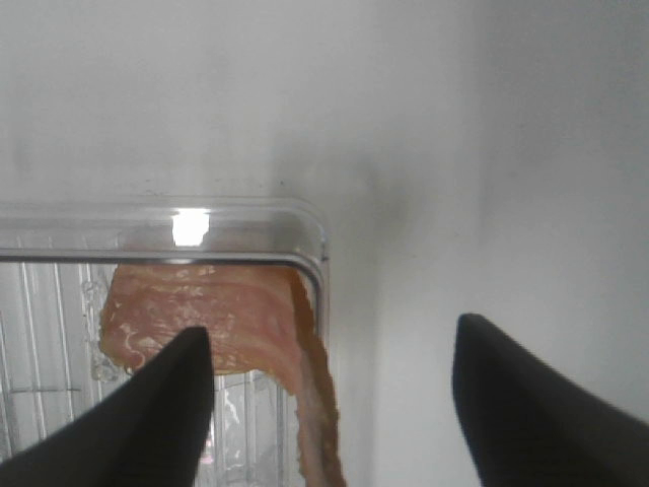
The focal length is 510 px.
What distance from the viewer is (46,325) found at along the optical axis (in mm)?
182

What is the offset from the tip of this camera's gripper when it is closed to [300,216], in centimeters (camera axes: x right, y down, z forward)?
(-0.8, -3.4, 4.8)

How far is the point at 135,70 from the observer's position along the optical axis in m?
0.161

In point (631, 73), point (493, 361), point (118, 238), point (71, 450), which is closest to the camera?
point (71, 450)

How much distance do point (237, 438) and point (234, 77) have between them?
12.8cm

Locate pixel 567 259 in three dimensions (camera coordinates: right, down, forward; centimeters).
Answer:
(7.9, 1.1, 16.7)

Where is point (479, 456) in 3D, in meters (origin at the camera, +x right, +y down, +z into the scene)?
(0.032, 0.048, 0.106)

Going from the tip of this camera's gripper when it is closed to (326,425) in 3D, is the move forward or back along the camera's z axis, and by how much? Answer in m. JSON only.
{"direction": "back", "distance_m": 0.024}

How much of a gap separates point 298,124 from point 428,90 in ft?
0.137

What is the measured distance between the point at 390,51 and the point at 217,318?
101 millimetres

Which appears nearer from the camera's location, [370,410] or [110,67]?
[110,67]

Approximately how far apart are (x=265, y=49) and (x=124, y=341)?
0.352ft

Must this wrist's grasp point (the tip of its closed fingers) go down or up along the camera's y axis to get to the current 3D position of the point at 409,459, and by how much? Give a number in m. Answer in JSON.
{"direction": "down", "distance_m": 0.054}

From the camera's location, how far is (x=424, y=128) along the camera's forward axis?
16.0 cm

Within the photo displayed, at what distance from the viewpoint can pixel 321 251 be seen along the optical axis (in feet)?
0.561

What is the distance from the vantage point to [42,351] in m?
0.185

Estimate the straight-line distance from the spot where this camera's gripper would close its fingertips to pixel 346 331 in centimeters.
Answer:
5.7

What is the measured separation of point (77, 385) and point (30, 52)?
11.6cm

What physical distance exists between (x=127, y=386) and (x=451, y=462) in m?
0.138

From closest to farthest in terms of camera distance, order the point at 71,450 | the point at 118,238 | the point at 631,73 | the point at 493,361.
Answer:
1. the point at 71,450
2. the point at 493,361
3. the point at 631,73
4. the point at 118,238

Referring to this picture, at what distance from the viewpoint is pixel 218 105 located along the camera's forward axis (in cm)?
16.2

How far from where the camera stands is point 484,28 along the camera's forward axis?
0.503 ft

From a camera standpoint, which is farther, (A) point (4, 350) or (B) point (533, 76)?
(A) point (4, 350)

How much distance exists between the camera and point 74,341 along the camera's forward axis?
18.3 cm

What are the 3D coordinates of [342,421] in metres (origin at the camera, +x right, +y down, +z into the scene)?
(0.006, 0.071, 0.185)

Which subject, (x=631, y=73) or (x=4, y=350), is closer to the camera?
(x=631, y=73)

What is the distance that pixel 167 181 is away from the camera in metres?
0.168
